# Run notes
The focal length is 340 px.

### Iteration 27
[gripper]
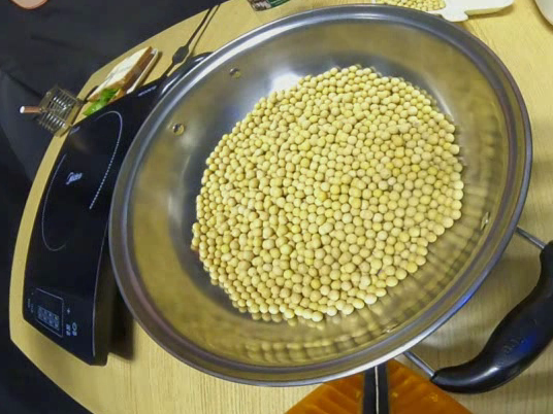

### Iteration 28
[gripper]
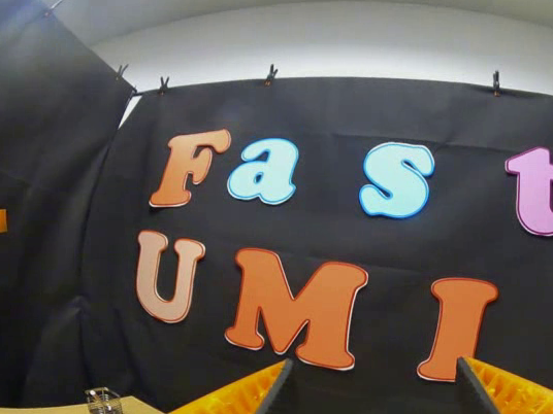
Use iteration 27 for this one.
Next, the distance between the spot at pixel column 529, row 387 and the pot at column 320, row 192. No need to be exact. 19 cm
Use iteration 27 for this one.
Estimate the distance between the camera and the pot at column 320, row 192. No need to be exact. 21 cm
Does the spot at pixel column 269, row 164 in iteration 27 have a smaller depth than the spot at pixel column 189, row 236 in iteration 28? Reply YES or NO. YES
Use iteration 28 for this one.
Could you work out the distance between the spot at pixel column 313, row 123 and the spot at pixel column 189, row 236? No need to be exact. 49 cm
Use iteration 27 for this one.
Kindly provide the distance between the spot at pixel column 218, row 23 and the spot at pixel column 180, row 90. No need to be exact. 34 cm
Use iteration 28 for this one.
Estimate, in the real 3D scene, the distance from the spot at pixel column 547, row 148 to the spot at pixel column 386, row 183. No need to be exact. 42 cm
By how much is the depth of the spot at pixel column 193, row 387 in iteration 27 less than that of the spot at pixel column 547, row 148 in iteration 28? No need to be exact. 35 cm
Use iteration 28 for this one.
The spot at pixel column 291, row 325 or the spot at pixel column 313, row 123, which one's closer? the spot at pixel column 291, row 325
